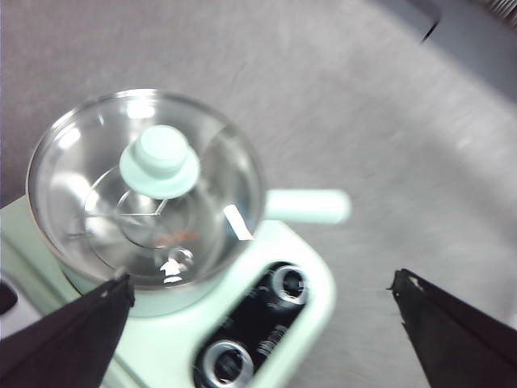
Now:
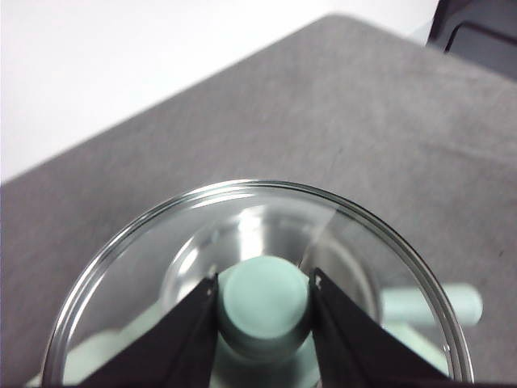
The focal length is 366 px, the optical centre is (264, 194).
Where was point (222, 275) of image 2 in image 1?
moved
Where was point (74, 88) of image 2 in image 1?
out of view
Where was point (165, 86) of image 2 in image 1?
out of view
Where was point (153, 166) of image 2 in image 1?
[26, 48]
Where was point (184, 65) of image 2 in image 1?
out of view
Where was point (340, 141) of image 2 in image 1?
[244, 56]
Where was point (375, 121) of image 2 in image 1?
[279, 42]
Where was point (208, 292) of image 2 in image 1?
on the gripper
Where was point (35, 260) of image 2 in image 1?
out of view
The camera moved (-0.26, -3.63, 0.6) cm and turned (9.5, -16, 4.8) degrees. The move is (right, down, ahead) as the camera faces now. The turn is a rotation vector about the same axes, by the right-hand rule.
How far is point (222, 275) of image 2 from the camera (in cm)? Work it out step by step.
Match in image 1: it moved, so can't triangulate
Depth by eye ≈ 11.6 cm
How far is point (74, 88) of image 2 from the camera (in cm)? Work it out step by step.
Match in image 1: out of view, so can't triangulate
Depth by eye ≈ 50.2 cm
